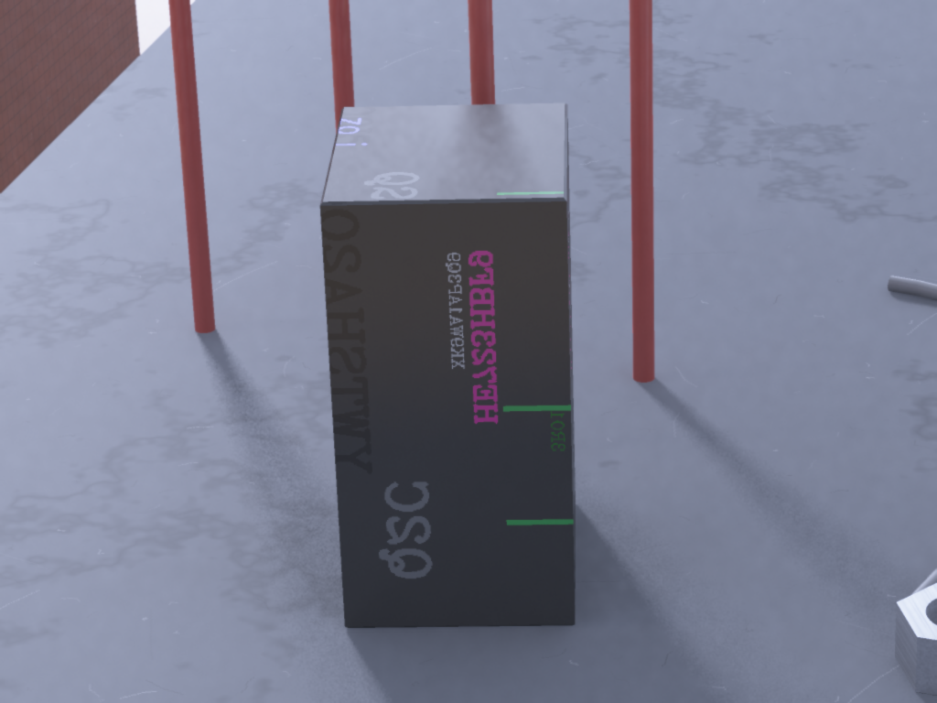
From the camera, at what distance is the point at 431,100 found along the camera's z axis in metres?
1.182

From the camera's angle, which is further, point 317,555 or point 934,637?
point 317,555

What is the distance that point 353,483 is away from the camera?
764 millimetres

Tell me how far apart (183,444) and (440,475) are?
0.507 ft

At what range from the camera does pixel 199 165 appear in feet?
3.106

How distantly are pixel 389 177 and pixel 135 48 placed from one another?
1.736 meters

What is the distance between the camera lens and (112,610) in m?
0.798

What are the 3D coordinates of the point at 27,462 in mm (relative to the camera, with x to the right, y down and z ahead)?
(-138, 35, 885)

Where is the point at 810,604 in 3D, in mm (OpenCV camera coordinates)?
(95, 71, 787)

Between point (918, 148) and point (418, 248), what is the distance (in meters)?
0.425

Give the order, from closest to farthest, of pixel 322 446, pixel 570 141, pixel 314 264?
pixel 322 446 < pixel 314 264 < pixel 570 141

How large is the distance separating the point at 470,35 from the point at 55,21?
1479 millimetres

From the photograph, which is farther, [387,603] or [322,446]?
[322,446]

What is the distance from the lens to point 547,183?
73.8 cm

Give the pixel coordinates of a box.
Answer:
(452,364)

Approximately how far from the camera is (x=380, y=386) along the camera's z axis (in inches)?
29.60

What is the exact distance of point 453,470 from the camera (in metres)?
0.762

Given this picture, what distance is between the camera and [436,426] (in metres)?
0.756
